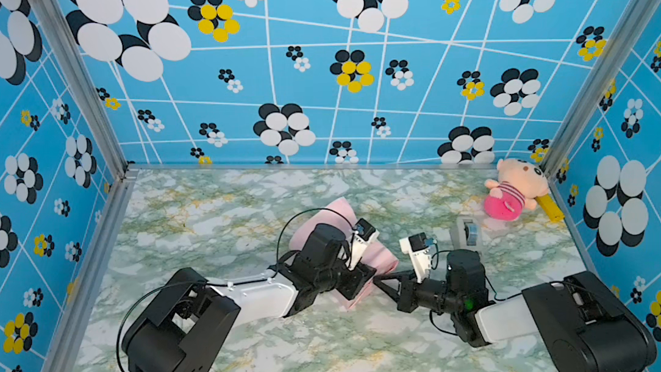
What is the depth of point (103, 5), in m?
0.921
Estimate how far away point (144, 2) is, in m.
0.919
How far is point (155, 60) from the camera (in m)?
1.023
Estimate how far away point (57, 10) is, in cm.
91.8
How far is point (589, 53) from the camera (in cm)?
100.3
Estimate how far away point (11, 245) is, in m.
0.837
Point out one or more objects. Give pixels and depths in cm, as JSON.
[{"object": "pink plush pig toy", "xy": [518, 185], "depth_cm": 109.5}]
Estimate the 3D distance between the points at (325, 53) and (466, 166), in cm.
52.8
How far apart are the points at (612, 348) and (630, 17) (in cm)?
75.3
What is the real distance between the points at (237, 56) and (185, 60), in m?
0.118
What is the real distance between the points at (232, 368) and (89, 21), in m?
0.780
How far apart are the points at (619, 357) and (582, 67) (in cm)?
76.9
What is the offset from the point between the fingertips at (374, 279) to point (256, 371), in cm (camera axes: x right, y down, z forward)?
-24.0, 17.2, -6.0
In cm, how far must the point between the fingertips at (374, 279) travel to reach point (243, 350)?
30.5
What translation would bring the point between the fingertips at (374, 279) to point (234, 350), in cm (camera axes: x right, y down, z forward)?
-28.7, 13.9, -3.1
